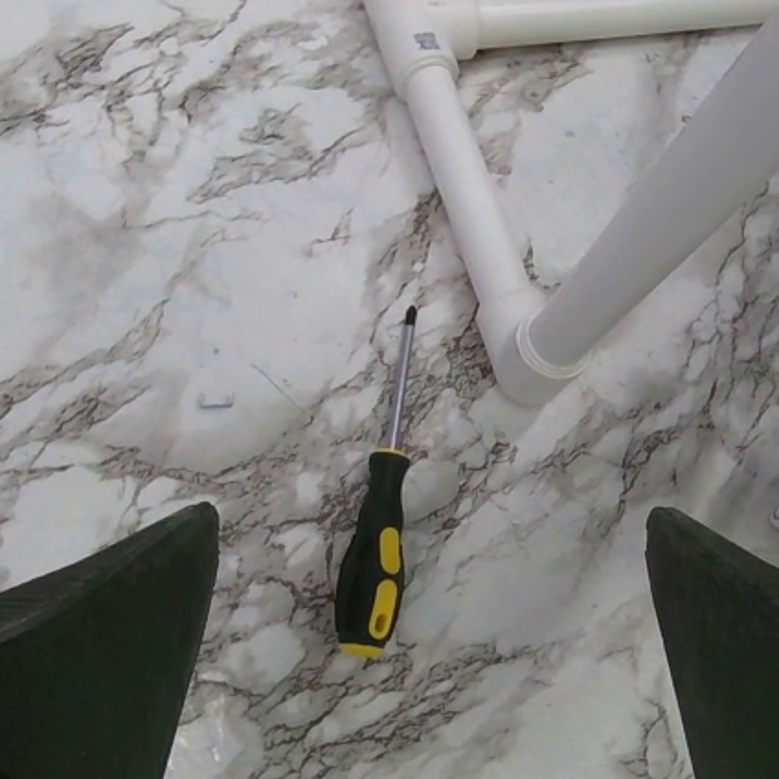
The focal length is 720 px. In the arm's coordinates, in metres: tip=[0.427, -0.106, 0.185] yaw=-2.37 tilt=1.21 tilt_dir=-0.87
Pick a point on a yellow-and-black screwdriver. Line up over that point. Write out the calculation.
Yellow-and-black screwdriver: pixel (370, 590)
Where the gripper would land: (377, 597)
Gap right in the image ≈ -0.003 m
Gap up in the image ≈ 0.003 m
Image right, in the arm's axes = (cos(yaw), sin(yaw)) = (cos(-2.37), sin(-2.37)) = (-0.717, -0.697)
Image up, in the arm's axes = (-sin(yaw), cos(yaw)) = (0.697, -0.717)
Move = gap right × image right + gap up × image up = -0.003 × (-0.717, -0.697) + 0.003 × (0.697, -0.717) = (0.004, 0.000) m
Goal = tip + move = (0.427, -0.106) + (0.004, 0.000) = (0.431, -0.106) m
Length of the move = √(0.004² + 0.000²) = 0.004 m
Already lined up (within 0.02 m)? 0.004 < 0.02, so yes
